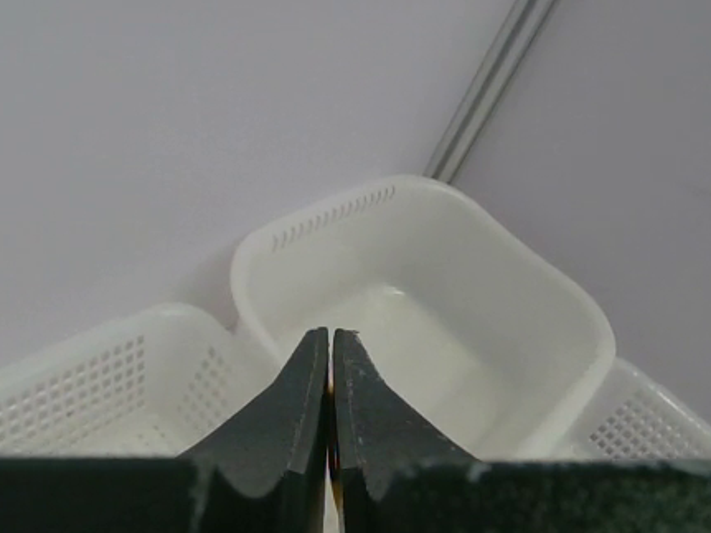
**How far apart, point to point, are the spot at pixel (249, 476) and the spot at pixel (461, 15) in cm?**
57.4 cm

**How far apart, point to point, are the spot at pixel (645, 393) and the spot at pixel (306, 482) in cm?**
68.3 cm

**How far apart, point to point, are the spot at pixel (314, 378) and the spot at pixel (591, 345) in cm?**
57.6 cm

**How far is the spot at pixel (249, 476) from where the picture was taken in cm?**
6.9 cm

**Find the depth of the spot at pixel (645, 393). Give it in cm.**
67.8 cm

